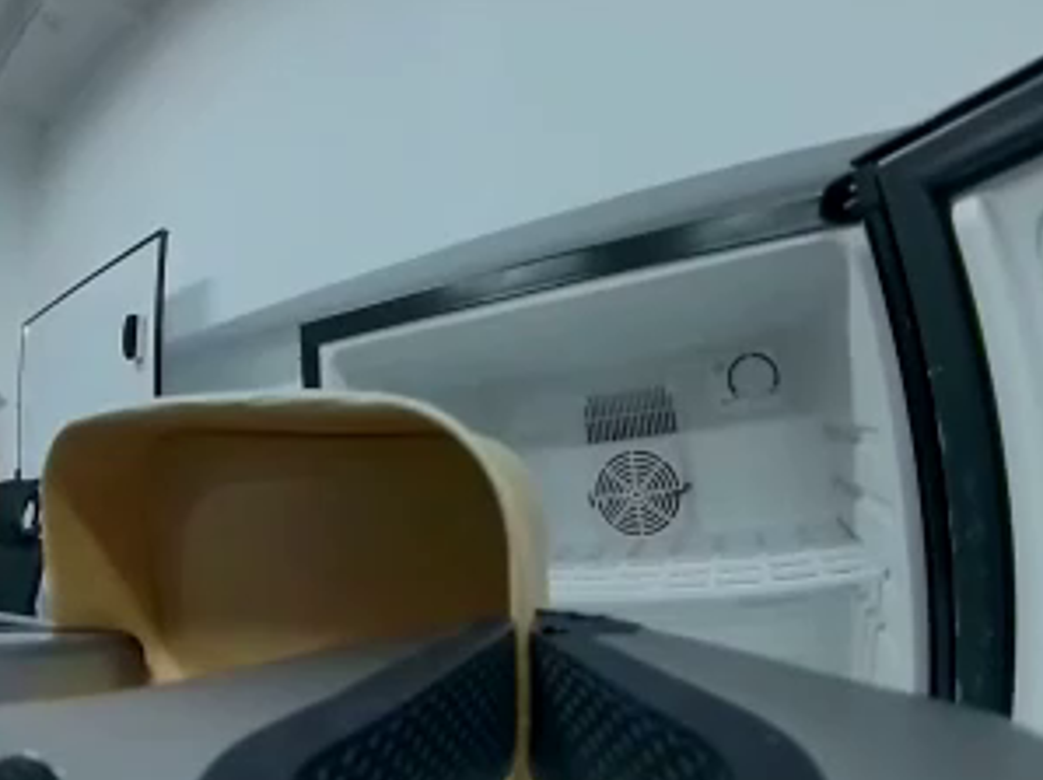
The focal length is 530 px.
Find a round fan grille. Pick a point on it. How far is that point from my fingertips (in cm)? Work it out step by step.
Where the fingertips would meet: pixel (484, 597), depth: about 10.7 cm
Round fan grille: pixel (635, 491), depth: about 47.9 cm
Forward = object depth - fingertip depth = 47.9 - 10.7 = 37.2 cm
Right of the fingertips: about 11.8 cm
Down from the fingertips: about 8.0 cm
Total distance = sqrt(forward^2 + right^2 + down^2) = sqrt(37.2^2 + 11.8^2 + 8.0^2) = 39.8 cm
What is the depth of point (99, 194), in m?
1.72
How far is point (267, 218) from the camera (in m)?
1.18
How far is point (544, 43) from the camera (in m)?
0.89
